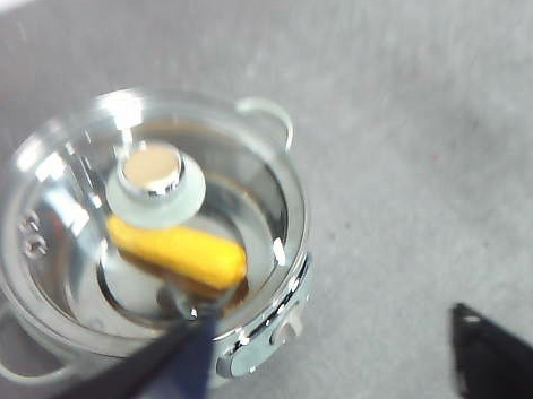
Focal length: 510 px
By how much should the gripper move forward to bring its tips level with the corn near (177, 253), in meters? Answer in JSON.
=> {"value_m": 0.310}
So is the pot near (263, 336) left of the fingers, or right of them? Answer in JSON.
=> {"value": "left"}
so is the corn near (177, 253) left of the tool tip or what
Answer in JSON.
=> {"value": true}
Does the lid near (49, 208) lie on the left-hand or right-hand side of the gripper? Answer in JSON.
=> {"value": "left"}
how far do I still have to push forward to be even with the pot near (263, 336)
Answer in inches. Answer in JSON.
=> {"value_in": 9.2}
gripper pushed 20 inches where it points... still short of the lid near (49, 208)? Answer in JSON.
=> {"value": false}
